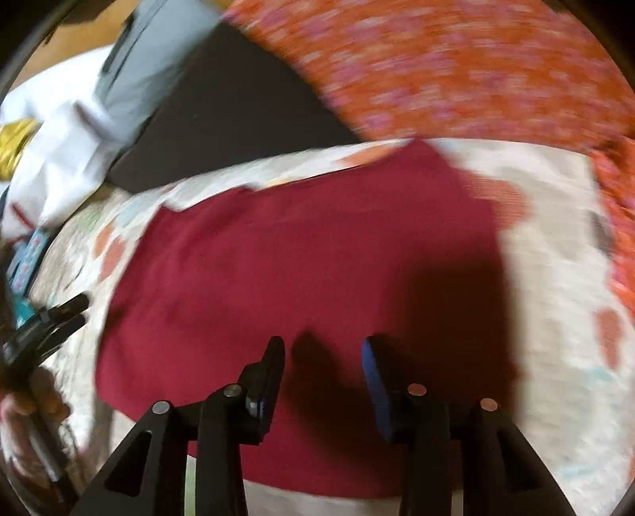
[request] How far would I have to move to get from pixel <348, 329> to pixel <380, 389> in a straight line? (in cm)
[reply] Around 5.3 cm, point to point.
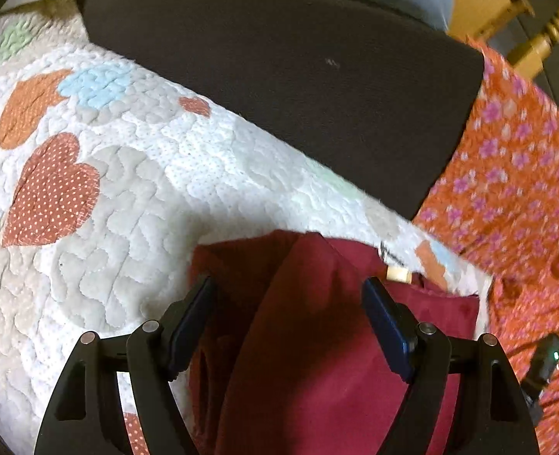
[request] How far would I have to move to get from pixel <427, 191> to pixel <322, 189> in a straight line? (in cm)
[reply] Around 18.6 cm, point to point.
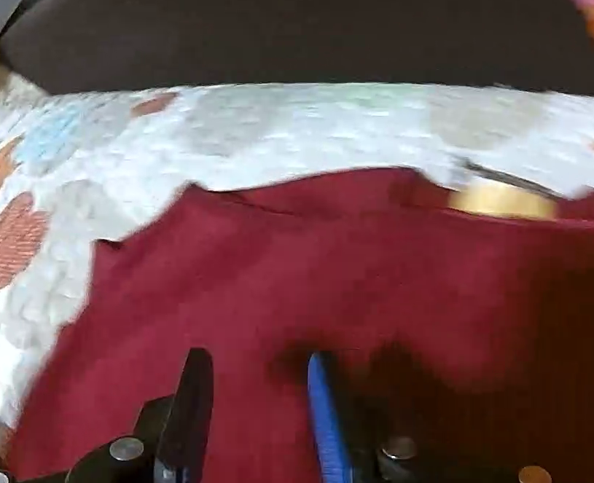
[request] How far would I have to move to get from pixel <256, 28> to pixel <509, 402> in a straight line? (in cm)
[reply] Around 30.0 cm, point to point.
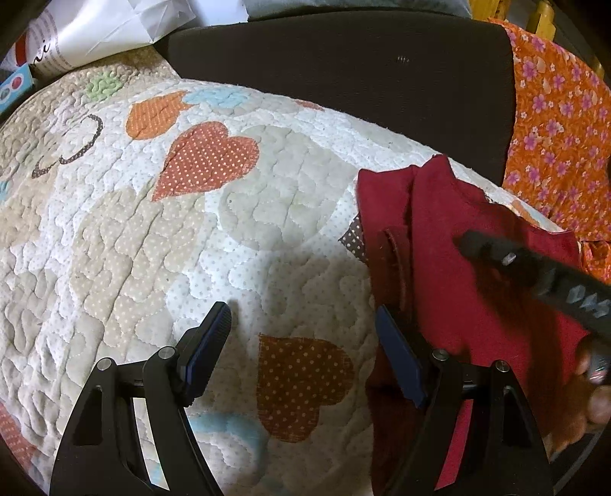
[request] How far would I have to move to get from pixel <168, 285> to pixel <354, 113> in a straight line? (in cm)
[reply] Around 31.8 cm, point to point.
